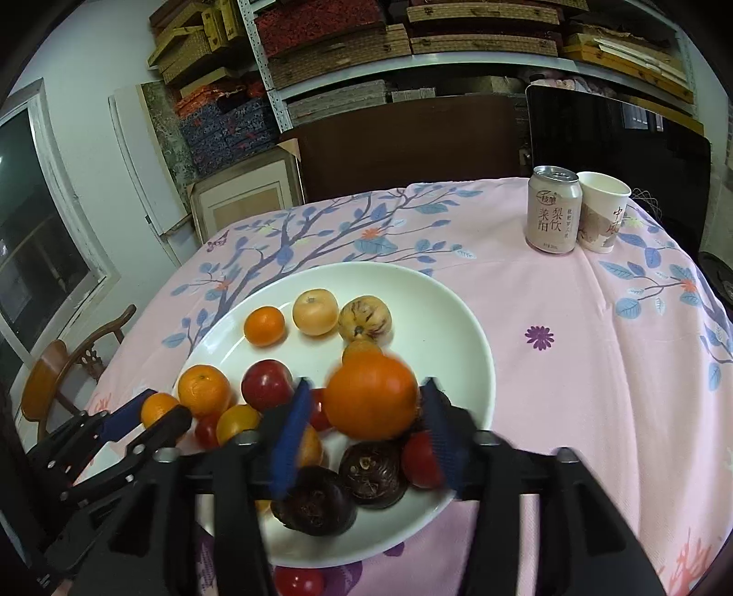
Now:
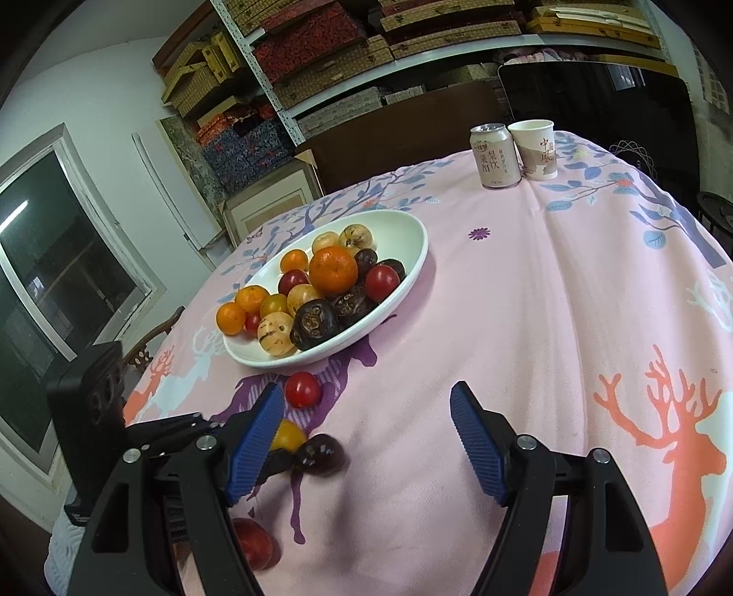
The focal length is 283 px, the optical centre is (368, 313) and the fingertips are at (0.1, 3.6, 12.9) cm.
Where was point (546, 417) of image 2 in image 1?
out of view
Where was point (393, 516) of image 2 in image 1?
out of view
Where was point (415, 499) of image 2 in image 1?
out of view
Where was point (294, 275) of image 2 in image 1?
[268, 373]
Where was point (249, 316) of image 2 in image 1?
[201, 426]
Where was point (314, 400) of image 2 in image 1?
[318, 595]
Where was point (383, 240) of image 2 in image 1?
[405, 322]
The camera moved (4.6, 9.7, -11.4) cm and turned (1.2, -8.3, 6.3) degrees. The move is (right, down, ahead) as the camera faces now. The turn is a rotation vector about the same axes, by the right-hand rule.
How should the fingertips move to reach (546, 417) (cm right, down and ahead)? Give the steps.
In image 1: out of view, so can't triangulate
Depth by eye ≈ 13.1 cm
Right of the camera ≈ 10.2 cm
Down from the camera ≈ 6.0 cm
From the fingertips = (right, down, depth) − fingertips = (10.2, 6.0, 13.1) − (0.1, 3.6, 12.9) = (10.1, 2.4, 0.2) cm
Between the fingers? no
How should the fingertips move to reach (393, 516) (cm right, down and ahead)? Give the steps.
In image 1: out of view, so can't triangulate
Depth by eye ≈ 13.3 cm
Right of the camera ≈ 1.5 cm
Down from the camera ≈ 11.8 cm
From the fingertips = (right, down, depth) − fingertips = (1.5, 11.8, 13.3) − (0.1, 3.6, 12.9) = (1.4, 8.2, 0.4) cm
Between the fingers? no
